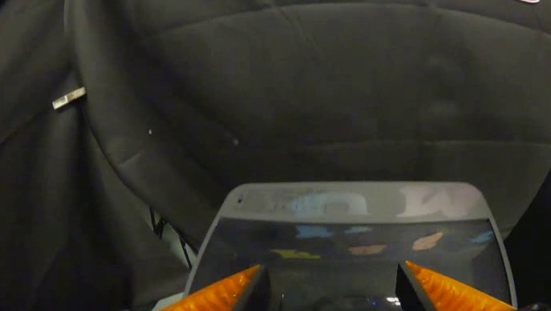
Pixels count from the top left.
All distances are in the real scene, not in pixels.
**Question:** The spot at pixel column 197, row 272 from the spot at pixel column 208, row 249, distance?
**Answer:** About 4.1 cm apart.

**Question:** The spot at pixel column 350, row 29 from the spot at pixel column 408, row 219, distance?
**Answer:** About 43.5 cm apart.

**Question:** The spot at pixel column 298, row 101 from the spot at pixel column 289, row 35, distance?
**Answer:** About 17.3 cm apart.

**Question:** Less than 30 cm between the lens and the spot at pixel column 340, row 150? Reply YES or NO.
**Answer:** NO

